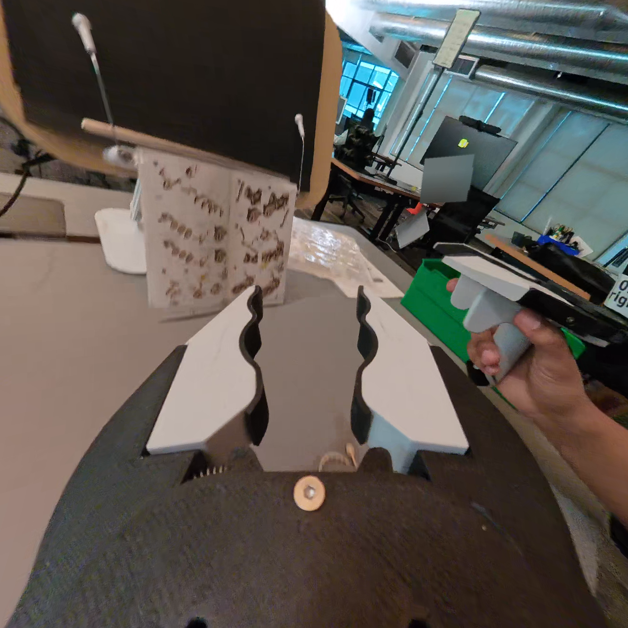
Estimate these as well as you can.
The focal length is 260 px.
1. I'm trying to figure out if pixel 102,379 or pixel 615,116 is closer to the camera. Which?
pixel 102,379
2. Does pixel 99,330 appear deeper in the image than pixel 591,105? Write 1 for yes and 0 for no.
0
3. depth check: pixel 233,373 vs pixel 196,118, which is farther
pixel 196,118
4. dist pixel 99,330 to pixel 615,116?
717.2 cm
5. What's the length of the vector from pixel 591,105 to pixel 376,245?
466.7 cm
